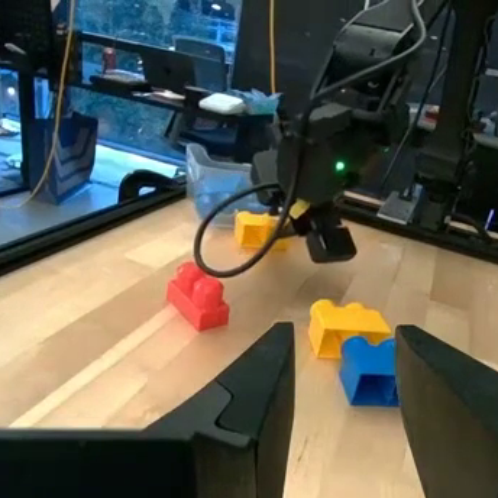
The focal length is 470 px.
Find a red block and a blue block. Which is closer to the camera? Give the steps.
Red block: at (194, 290), depth ≈ 41.9 cm
Blue block: at (368, 361), depth ≈ 36.7 cm
Comparison: 36.7 < 41.9
Answer: blue block
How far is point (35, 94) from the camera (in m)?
2.580
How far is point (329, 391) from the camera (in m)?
0.374
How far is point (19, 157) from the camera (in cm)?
324.4
